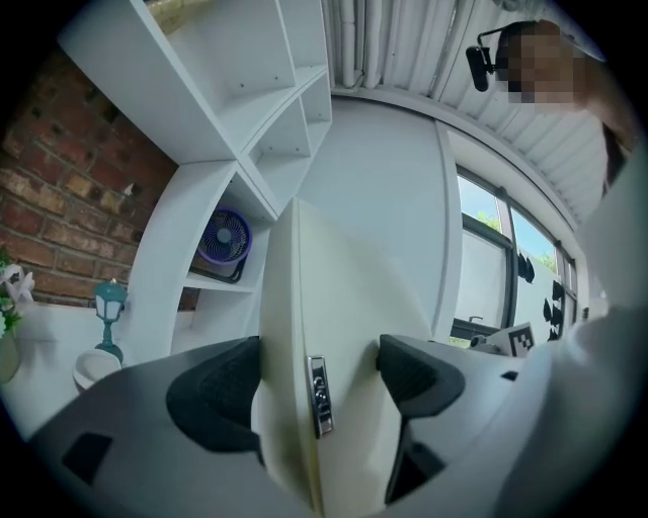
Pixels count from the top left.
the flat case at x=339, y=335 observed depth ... 0.08m.
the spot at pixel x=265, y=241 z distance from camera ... 0.49m.
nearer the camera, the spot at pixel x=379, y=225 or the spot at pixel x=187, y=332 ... The spot at pixel x=187, y=332.
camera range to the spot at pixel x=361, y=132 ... 0.86m.
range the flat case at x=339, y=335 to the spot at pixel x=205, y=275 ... 0.38m.
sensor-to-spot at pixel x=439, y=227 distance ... 0.66m.
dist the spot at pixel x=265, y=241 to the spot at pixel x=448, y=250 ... 0.82m.
